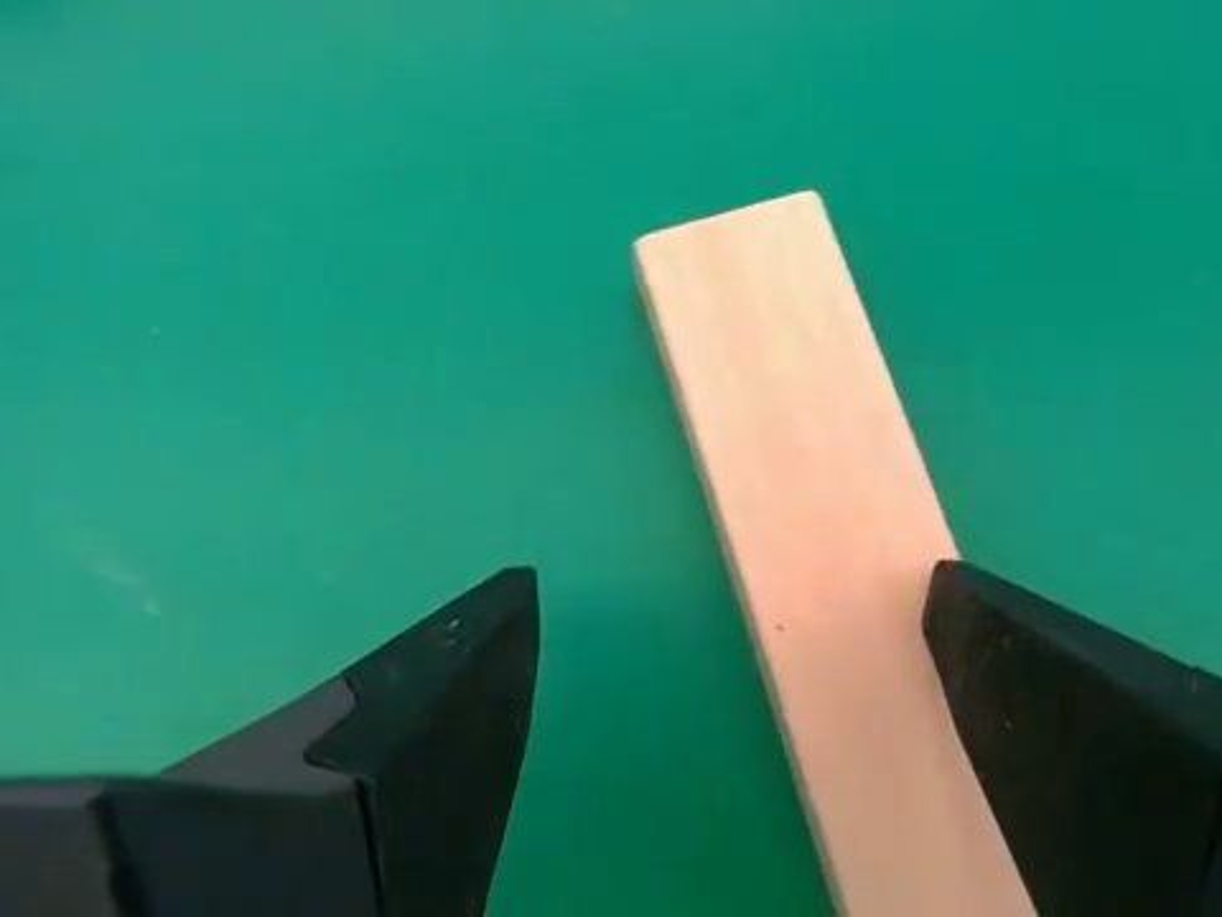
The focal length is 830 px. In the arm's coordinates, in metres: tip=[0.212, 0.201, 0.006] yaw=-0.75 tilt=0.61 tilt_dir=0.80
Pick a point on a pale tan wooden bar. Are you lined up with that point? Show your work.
Pale tan wooden bar: pixel (815, 538)
Going straight down, the gripper lands at: (719, 623)
Gap right in the image ~ 0.013 m
Gap up in the image ~ 0.011 m
Image right, in the arm's axes = (cos(yaw), sin(yaw)) = (cos(-0.75), sin(-0.75)) = (0.732, -0.682)
Image up, in the arm's axes = (-sin(yaw), cos(yaw)) = (0.682, 0.732)
Move = gap right * image right + gap up * image up = 0.013 * (0.732, -0.682) + 0.011 * (0.682, 0.732) = (0.017, -0.001) m
Goal = tip + move = (0.212, 0.201) + (0.017, -0.001) = (0.229, 0.200) m
Distance to move = sqrt(0.017**2 + (-0.001)**2) = 0.017 m
Lined up (within 0.02 m)? 0.017 < 0.02, so yes
